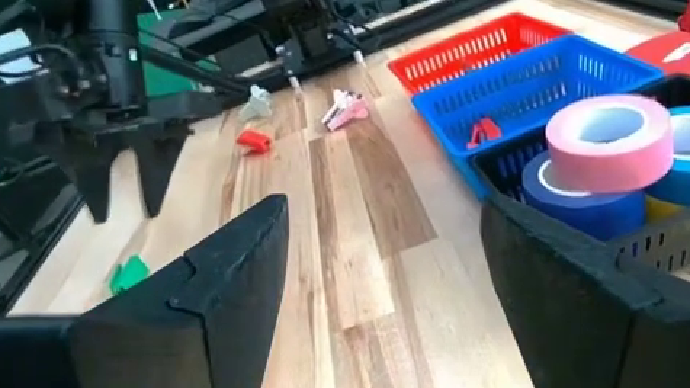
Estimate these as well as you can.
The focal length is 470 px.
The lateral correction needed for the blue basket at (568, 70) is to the right.
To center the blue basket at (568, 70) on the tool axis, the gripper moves 18.3 cm right and 4.1 cm down.
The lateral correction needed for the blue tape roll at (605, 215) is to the right.
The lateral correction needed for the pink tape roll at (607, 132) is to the right.
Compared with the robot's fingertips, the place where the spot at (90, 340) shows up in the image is lower.
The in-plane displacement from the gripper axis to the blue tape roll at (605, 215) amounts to 12.4 cm right and 7.3 cm down.
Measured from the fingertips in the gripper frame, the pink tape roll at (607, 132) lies 13.6 cm right, 3.9 cm down and 15.2 cm forward.
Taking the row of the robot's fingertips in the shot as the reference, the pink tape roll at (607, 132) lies above it.
